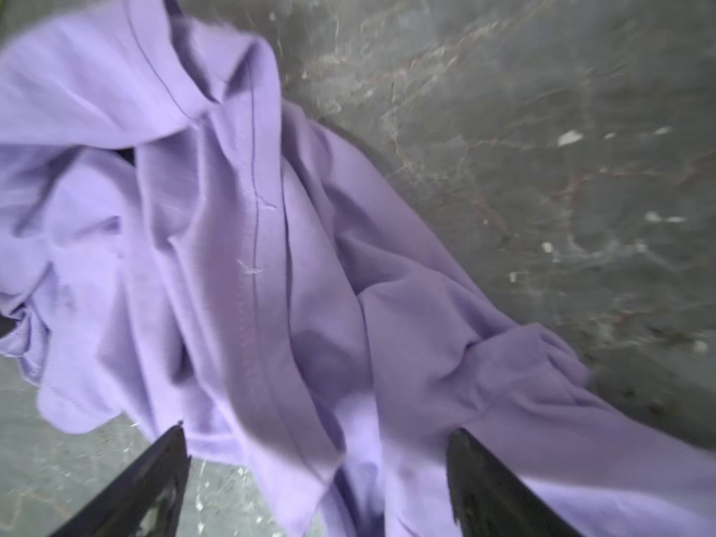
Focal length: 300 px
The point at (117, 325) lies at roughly 0.122 m from the camera.
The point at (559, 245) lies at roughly 0.126 m from the camera.
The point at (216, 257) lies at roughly 0.113 m from the camera.
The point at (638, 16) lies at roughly 0.120 m from the camera.
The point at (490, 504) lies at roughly 0.074 m from the camera.
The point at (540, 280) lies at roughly 0.127 m from the camera.
